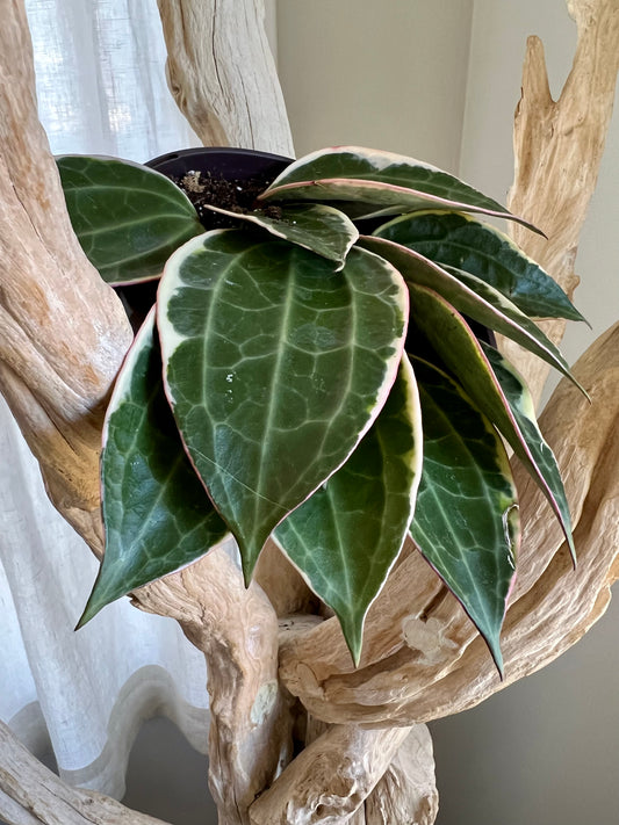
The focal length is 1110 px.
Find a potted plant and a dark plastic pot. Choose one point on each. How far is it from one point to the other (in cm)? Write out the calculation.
Potted plant: pixel (317, 370), depth ≈ 47.1 cm
Dark plastic pot: pixel (221, 163), depth ≈ 64.8 cm
Difference across the image ≈ 14.0 cm
Depth difference = 64.8 - 47.1 = 17.7 cm
Total distance = √(difference across the image² + depth difference²) = √(14.0² + 17.7²) = 22.6 cm
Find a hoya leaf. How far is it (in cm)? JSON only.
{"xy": [273, 369], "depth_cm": 46.9}
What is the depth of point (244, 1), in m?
0.789
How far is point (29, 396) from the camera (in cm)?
53.1
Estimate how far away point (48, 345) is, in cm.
50.5
